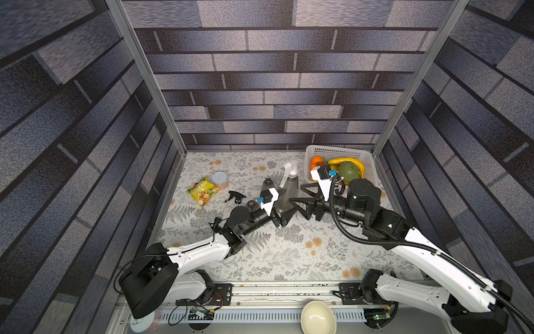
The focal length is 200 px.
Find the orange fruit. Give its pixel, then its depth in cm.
(315, 159), 112.8 cm
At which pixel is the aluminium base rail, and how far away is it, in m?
(329, 293), 0.771 m
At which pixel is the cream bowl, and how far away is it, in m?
(317, 317), 0.704 m
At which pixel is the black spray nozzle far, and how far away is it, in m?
(232, 194), 1.023 m
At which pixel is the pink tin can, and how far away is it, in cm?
(219, 179), 102.9 cm
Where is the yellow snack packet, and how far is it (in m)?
(202, 191), 1.006 m
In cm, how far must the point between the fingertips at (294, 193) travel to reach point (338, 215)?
14.5
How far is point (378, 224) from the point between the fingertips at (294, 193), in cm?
23.8
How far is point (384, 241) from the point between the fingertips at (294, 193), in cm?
26.2
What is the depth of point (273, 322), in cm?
71.4
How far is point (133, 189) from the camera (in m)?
0.824
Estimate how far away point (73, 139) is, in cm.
56.4
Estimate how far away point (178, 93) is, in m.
0.986
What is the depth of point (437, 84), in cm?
81.8
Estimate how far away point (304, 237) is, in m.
0.901
